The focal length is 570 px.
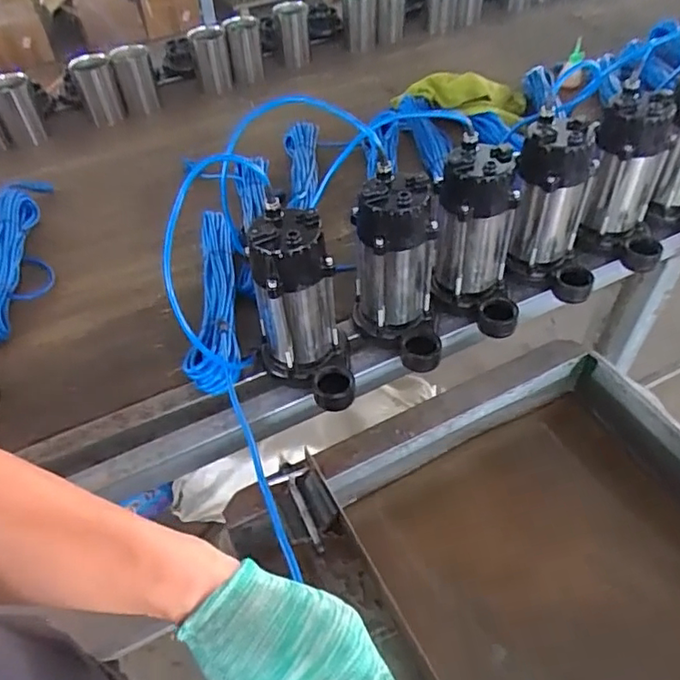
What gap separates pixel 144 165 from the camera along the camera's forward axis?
1.248m

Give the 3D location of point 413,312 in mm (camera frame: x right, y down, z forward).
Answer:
(108, -41, 839)

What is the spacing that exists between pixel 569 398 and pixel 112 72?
1266 mm

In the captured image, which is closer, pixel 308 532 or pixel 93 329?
pixel 308 532

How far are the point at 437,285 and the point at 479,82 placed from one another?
22.64 inches

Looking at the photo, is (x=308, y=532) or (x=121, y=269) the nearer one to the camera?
(x=308, y=532)

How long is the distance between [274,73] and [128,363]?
1.098 m

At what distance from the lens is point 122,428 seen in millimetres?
766

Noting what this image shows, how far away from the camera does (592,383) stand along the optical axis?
2.810ft

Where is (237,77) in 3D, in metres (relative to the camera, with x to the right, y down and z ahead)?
(-0.290, -0.739, 1.560)

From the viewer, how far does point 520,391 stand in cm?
80.5

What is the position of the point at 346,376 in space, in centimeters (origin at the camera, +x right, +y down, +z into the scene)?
(0.8, 4.7, 75.0)

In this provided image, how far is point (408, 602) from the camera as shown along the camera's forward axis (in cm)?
76.1

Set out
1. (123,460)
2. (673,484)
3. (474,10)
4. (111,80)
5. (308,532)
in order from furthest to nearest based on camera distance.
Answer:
(474,10)
(111,80)
(673,484)
(123,460)
(308,532)

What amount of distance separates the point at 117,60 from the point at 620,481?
1.379 m

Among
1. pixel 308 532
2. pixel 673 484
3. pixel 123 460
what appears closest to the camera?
pixel 308 532

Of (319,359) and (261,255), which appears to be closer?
(261,255)

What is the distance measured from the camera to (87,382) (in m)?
0.845

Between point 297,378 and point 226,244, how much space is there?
0.310 m

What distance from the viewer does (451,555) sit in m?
0.802

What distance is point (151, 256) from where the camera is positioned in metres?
0.995

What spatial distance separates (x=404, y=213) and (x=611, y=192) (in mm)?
421

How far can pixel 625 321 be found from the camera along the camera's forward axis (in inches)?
48.19
